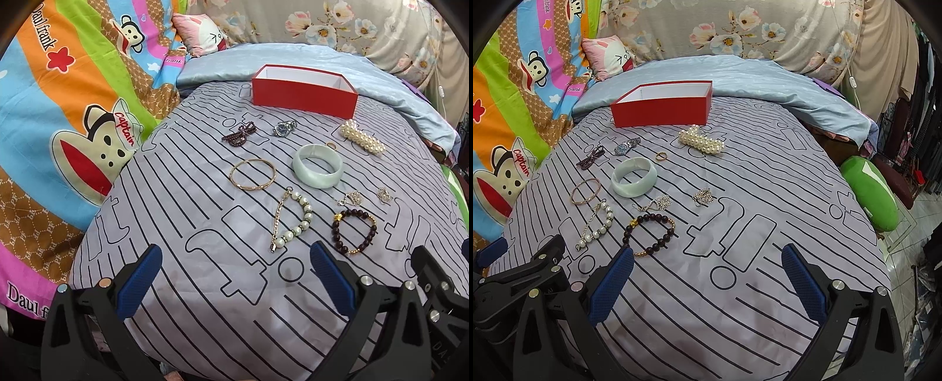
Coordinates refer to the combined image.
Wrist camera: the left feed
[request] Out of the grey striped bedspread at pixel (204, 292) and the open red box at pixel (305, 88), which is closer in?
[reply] For the grey striped bedspread at pixel (204, 292) versus the open red box at pixel (305, 88), closer to the camera is the grey striped bedspread.
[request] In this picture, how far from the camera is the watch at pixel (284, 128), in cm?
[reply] The distance between the lens and the watch at pixel (284, 128) is 29.2 centimeters.
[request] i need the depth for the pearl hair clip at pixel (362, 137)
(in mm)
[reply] Looking through the camera, the pearl hair clip at pixel (362, 137) is about 247 millimeters away.
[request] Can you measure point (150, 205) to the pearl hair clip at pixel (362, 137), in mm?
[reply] From point (150, 205) to the pearl hair clip at pixel (362, 137) it is 354 millimeters.
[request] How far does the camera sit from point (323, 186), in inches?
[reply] The estimated depth of point (323, 186) from the camera is 8.2 inches.
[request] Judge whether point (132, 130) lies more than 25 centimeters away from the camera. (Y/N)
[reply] Y
